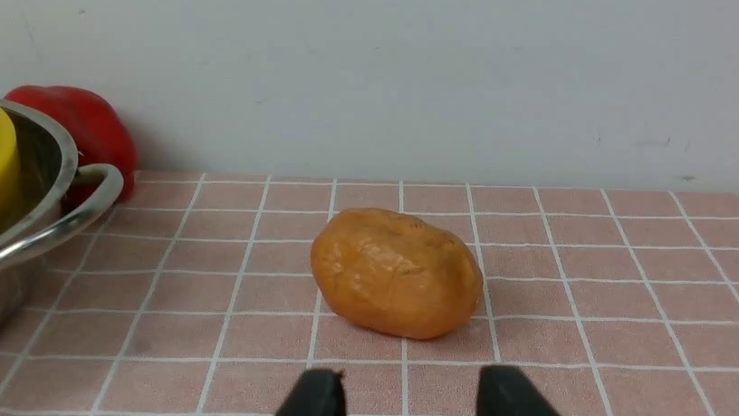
Q1. camera to the spot at pixel <235, 235> distance pls
Tell me briefly.
A1. The spot at pixel <235, 235> sits about 528 mm away.

Q2. Tell me the distance from the viewpoint to the spot at pixel <375, 297>. Tell me briefly.
A2. It's 411 mm away.

Q3. The spot at pixel <375, 297> to the spot at pixel <130, 147>, how far? Tell me briefly.
A3. roughly 242 mm

Q4. Depth to the spot at pixel <130, 147>, please. Tell me briefly.
A4. The camera is 565 mm from the spot at pixel <130, 147>.

Q5. The spot at pixel <394, 349> — depth? Tell me briefly.
A5. Looks like 424 mm.

Q6. Compute the depth of the spot at pixel <240, 350> in camera coordinates. Tell me briefly.
A6. 425 mm, roughly.

Q7. Is the spot at pixel <135, 408> further back in the scene than the spot at pixel <181, 111>?
A7. no

Q8. Distance of the spot at pixel <181, 111> relative to the spot at pixel <235, 235>? Tell me briefly.
A8. I'd say 118 mm.

